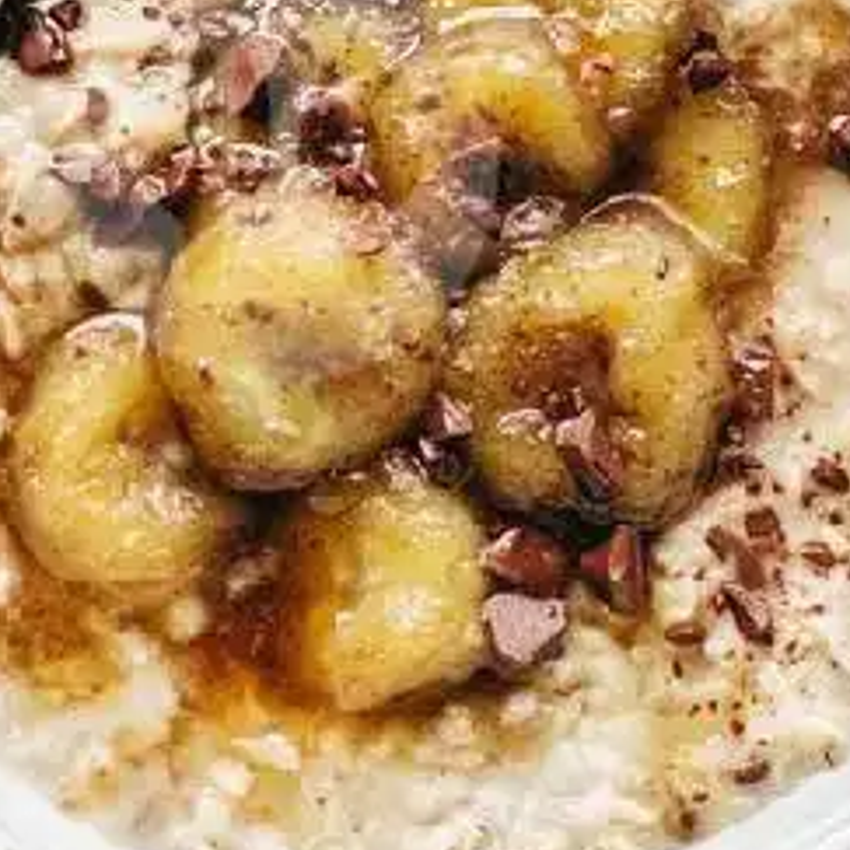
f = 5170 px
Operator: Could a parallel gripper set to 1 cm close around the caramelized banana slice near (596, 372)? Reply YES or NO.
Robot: NO
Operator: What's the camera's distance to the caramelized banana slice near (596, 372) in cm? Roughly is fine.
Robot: 49 cm
